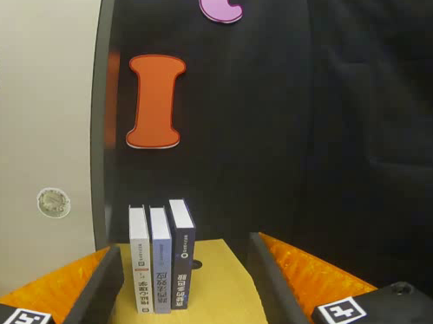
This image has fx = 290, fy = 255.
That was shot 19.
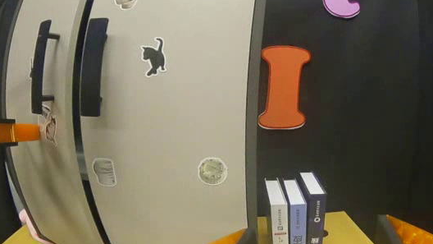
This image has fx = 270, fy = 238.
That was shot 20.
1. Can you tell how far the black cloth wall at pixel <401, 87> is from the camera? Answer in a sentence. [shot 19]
It's roughly 30.1 inches from the lens.
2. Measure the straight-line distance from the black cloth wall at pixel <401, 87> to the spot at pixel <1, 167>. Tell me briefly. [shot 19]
Estimated: 42.3 inches.
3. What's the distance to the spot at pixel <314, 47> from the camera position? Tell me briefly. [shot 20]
Around 33.5 inches.
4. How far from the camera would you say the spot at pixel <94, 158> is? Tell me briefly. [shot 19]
About 12.5 inches.
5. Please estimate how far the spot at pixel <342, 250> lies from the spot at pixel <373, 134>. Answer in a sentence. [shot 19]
That's roughly 20.3 inches.
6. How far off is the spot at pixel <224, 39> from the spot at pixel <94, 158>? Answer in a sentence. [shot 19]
I get 28.7 inches.
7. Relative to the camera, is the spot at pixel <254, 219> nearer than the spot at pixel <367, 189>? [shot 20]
yes
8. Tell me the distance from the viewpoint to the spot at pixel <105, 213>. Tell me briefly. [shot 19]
Roughly 13.5 inches.
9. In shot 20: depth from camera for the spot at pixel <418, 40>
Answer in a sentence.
It's about 32.7 inches away.
